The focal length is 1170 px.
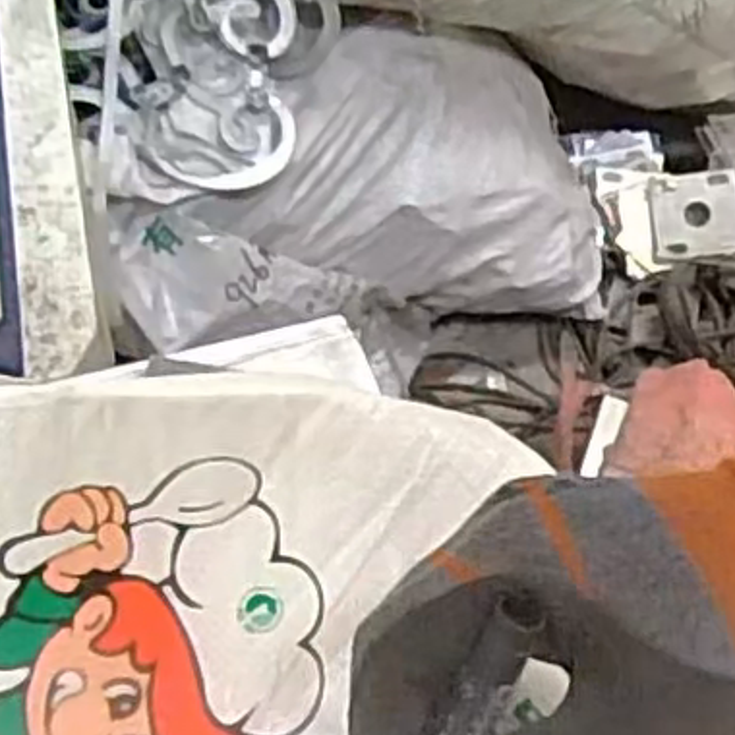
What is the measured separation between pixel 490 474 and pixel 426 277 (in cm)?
72.4

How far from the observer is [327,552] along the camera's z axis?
0.415 meters

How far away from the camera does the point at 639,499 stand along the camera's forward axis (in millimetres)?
337

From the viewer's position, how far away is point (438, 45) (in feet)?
3.634

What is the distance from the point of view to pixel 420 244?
1130 millimetres

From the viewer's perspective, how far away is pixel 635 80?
125.8cm

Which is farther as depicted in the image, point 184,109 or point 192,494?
point 184,109

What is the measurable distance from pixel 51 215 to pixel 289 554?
268 millimetres

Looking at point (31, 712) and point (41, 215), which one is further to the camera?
point (41, 215)

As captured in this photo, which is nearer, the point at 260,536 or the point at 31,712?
the point at 31,712

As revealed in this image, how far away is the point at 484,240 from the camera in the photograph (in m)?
1.152

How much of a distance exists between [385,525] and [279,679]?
2.53 inches

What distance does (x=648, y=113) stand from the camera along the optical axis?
1.386 meters

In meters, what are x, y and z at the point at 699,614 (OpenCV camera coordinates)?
(0.089, 0.066, 0.317)

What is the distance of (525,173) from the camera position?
1.174 m

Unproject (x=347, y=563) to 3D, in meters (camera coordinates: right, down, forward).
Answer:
(-0.007, 0.068, 0.415)

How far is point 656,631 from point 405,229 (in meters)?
0.824

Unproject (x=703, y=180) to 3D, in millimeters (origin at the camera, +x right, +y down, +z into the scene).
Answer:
(375, -209, 1281)

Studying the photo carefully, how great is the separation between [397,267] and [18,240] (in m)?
0.597

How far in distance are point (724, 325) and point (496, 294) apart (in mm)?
270

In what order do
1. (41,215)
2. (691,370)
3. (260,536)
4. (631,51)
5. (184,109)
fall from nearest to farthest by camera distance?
(260,536), (41,215), (691,370), (184,109), (631,51)

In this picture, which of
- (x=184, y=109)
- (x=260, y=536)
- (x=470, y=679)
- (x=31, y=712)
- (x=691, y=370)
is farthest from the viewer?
(x=184, y=109)

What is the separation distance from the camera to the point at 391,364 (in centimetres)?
119.3
